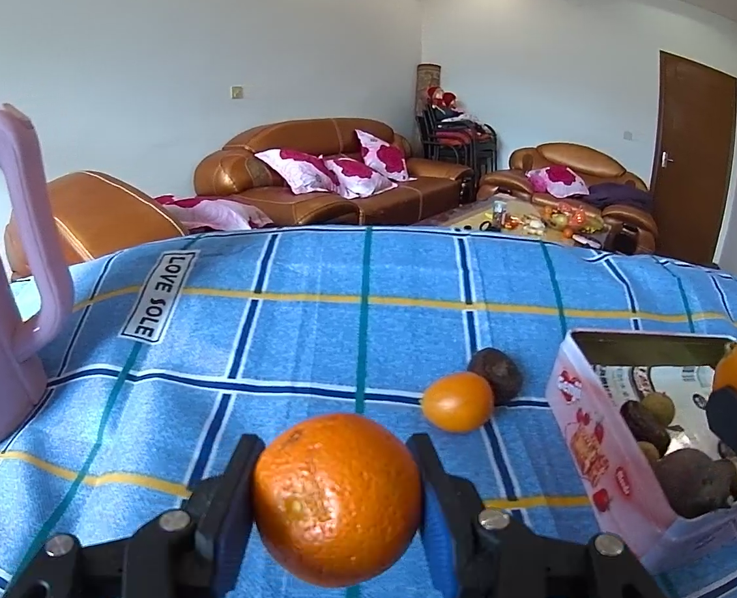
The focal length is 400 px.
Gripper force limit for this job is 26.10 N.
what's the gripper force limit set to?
26.10 N
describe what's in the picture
A gripper holds an orange over a blue plaid cloth, with more fruit and a pink container nearby and brown sofas in the background.
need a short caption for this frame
Gripper holding an orange in a living room
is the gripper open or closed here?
It's closed around an orange fruit.
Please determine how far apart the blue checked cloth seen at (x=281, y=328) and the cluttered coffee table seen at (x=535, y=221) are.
1.830 m
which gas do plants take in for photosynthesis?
Carbon dioxide
